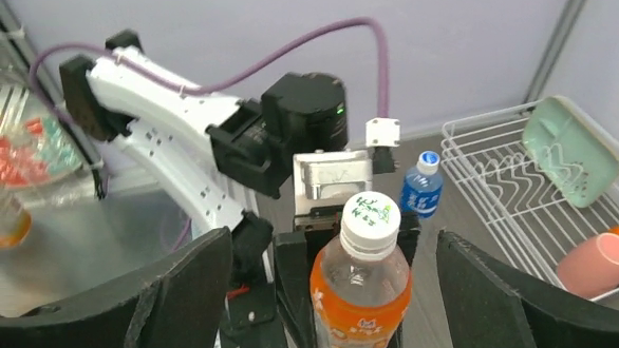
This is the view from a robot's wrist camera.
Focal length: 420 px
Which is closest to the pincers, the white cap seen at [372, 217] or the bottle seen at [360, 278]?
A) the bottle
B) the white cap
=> B
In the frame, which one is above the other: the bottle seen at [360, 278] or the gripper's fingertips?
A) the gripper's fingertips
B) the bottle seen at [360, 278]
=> A
